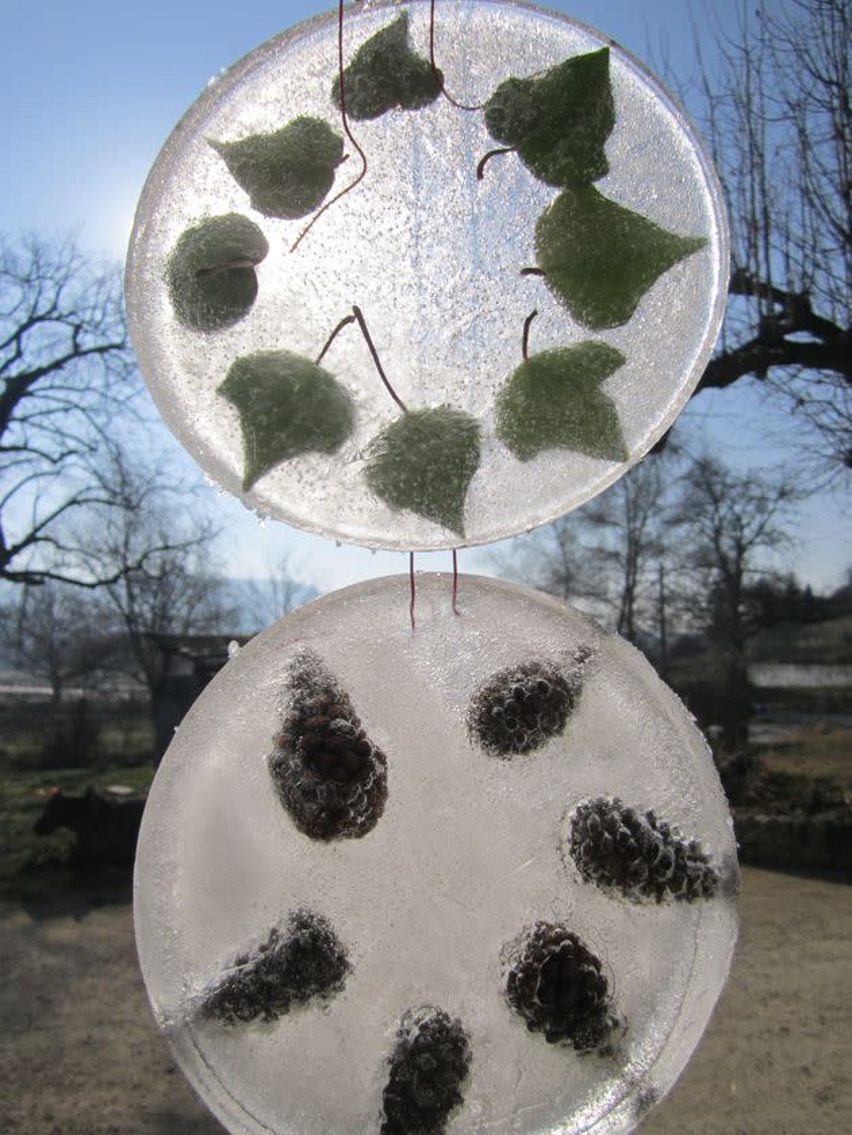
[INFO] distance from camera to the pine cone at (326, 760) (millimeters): 400
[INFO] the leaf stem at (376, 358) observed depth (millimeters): 384
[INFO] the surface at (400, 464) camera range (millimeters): 388
